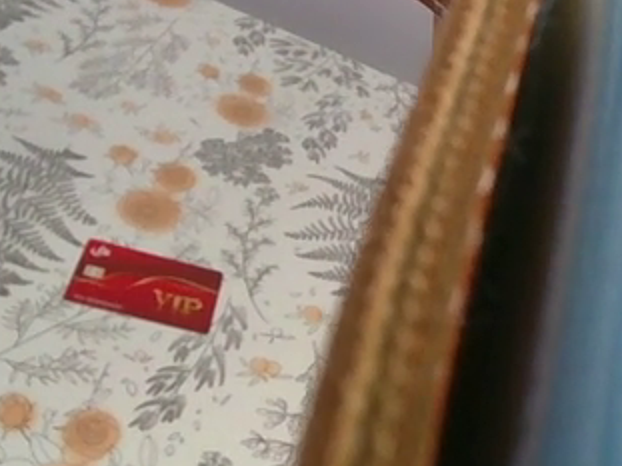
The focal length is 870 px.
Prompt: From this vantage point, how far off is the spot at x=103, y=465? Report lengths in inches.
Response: About 17.6 in.

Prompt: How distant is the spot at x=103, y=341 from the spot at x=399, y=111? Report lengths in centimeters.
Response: Roughly 36.5 cm.

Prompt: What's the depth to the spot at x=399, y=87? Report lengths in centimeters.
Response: The camera is 79.1 cm from the spot at x=399, y=87.

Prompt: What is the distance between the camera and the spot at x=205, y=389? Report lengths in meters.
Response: Somewhere near 0.494 m.

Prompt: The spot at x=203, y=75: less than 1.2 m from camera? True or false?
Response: True

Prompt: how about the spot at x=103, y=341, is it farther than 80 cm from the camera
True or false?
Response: False

